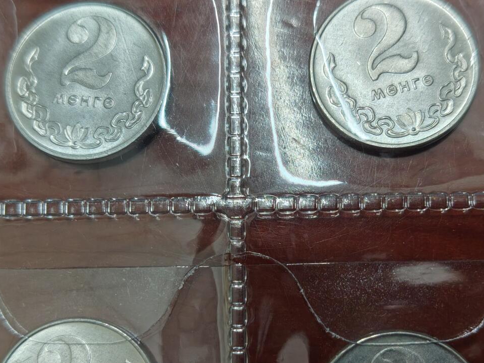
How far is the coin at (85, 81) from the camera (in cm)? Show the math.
Endpoints: (4, 81), (167, 81)
True size ~ 2.0 cm
Size in pixels = 167 - 4 = 163 px
Focal length ~ 680 px
Depth = focal length * true size / size in pixels = 680 * 2.0 / 163 = 8.3 cm
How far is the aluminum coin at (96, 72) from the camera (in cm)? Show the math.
Endpoints: (4, 81), (167, 81)
True size ~ 2.0 cm
Size in pixels = 167 - 4 = 163 px
Depth = focal length * true size / size in pixels = 680 * 2.0 / 163 = 8.3 cm
